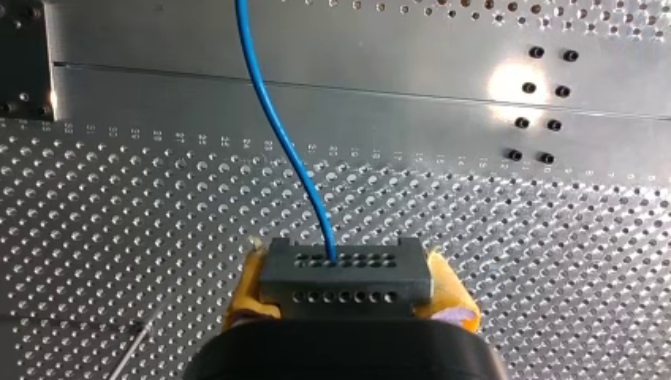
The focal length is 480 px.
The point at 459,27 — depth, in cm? 40.6 cm
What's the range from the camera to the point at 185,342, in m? 0.501 m
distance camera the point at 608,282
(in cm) 48.2 cm
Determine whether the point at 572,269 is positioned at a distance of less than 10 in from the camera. no
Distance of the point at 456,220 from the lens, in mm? 461 mm
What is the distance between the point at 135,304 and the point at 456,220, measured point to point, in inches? 13.1 in
